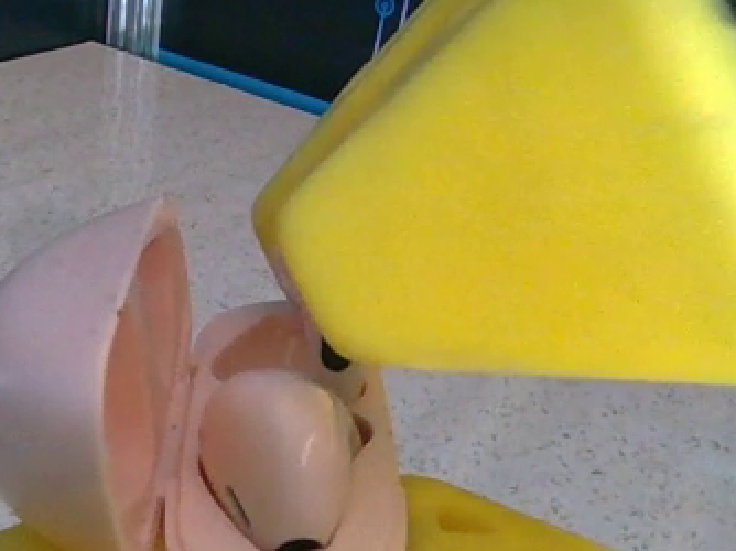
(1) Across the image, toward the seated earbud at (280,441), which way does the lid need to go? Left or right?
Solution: right
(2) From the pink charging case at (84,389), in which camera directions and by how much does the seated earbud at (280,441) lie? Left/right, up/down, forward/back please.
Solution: 14 mm right, 5 mm down, 5 mm forward
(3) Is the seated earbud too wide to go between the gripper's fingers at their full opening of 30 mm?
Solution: no
